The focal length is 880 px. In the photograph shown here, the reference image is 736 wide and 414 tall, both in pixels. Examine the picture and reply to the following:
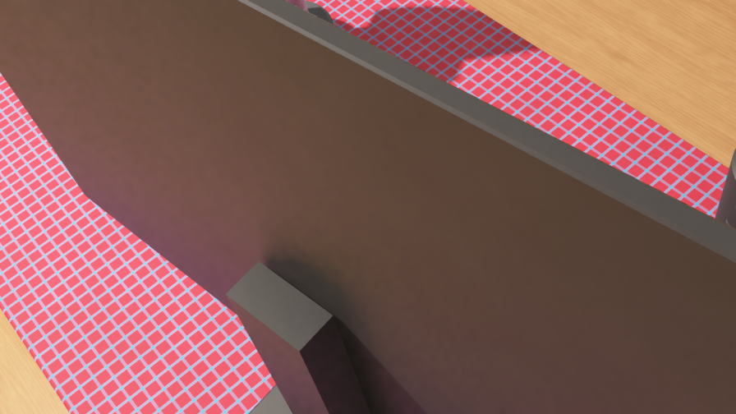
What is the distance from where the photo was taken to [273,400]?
28.22 inches

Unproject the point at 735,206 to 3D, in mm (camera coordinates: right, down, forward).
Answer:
(281, 0, 670)

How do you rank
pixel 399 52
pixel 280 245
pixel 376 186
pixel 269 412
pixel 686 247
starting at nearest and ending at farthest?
pixel 686 247, pixel 376 186, pixel 280 245, pixel 269 412, pixel 399 52

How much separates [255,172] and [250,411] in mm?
390

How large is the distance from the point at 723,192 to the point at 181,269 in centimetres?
42.6

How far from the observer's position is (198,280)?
2.081ft

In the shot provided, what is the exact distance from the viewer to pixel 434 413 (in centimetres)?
44.7

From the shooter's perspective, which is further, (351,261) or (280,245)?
(280,245)

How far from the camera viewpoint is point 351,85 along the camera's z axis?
0.257m

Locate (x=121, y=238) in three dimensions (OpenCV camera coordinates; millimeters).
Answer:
(-239, 31, 853)

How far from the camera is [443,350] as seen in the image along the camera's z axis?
1.207 ft

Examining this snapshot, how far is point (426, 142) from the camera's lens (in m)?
0.250

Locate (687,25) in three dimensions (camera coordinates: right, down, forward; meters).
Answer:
(0.789, -0.449, 2.164)

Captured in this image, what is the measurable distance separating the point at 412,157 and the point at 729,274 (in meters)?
0.099

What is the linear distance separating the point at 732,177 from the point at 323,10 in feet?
1.553

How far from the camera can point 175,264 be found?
65.1cm

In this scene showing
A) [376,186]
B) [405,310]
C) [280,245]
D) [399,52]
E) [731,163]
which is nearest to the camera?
[376,186]

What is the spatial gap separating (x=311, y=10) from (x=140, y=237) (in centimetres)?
38.4

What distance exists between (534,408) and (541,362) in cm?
4.5

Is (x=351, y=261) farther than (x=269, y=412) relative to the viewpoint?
No

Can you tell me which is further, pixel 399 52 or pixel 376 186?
pixel 399 52

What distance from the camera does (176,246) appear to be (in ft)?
1.974

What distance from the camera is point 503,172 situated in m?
0.232
